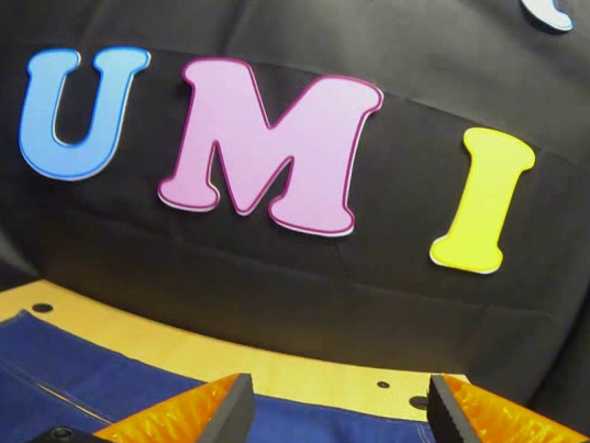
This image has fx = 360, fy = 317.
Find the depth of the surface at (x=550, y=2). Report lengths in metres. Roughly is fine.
Its depth is about 0.52m.
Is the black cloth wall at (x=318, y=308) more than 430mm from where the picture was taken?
Yep.
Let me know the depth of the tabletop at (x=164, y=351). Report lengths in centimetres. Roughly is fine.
Around 60cm.
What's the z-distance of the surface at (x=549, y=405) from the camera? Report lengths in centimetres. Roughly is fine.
Around 60cm.
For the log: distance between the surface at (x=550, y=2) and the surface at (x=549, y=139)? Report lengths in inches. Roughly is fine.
About 17in.
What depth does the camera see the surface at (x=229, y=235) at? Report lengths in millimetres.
Roughly 612mm.
